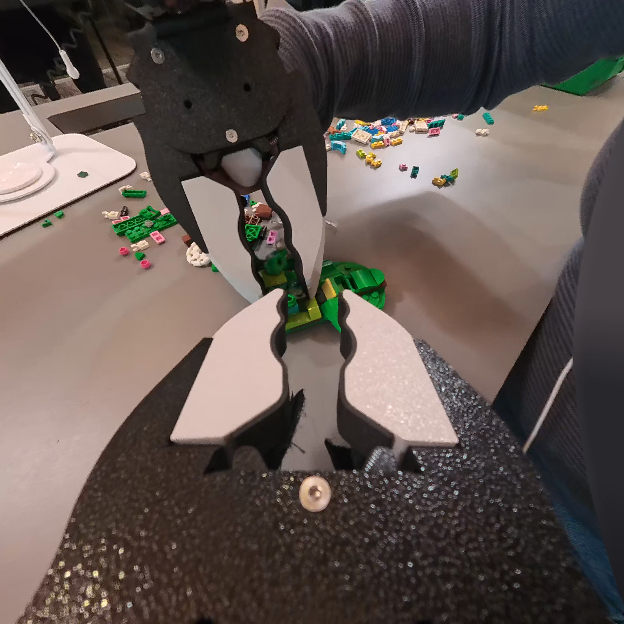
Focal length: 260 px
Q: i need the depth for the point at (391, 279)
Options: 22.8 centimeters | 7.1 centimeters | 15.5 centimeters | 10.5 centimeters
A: 22.8 centimeters
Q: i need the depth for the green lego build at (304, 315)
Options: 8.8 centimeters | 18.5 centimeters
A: 18.5 centimeters
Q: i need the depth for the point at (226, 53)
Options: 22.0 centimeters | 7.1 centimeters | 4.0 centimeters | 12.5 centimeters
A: 12.5 centimeters
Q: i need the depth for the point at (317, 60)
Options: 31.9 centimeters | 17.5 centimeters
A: 17.5 centimeters
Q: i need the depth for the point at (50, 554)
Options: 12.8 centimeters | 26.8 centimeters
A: 12.8 centimeters
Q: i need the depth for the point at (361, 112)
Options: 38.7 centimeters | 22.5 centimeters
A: 22.5 centimeters
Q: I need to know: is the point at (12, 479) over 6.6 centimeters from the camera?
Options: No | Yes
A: Yes
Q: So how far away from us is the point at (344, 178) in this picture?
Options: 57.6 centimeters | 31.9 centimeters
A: 31.9 centimeters
